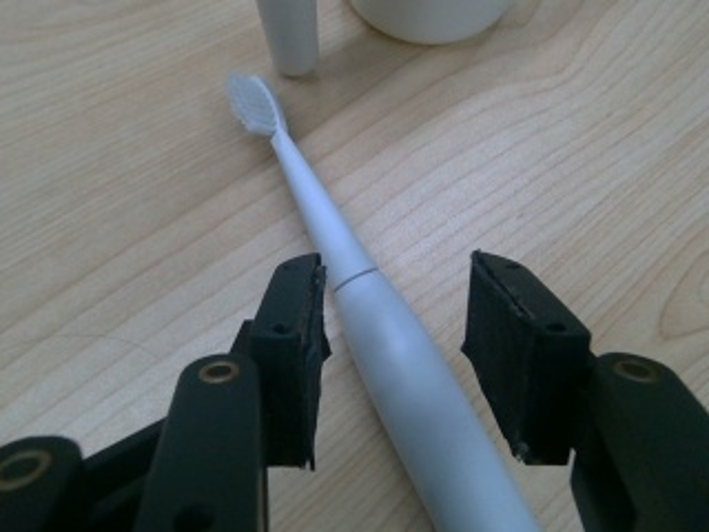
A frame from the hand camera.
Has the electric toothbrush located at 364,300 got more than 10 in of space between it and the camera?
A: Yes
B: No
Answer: B
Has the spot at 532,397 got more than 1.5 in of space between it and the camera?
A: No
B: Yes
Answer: B
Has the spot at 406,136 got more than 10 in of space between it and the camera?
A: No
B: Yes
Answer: A
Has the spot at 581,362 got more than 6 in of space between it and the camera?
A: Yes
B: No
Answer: B
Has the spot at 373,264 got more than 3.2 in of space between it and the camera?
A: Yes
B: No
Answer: A
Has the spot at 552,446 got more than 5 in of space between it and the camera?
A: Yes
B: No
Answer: B
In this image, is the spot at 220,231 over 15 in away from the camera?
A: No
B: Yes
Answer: A
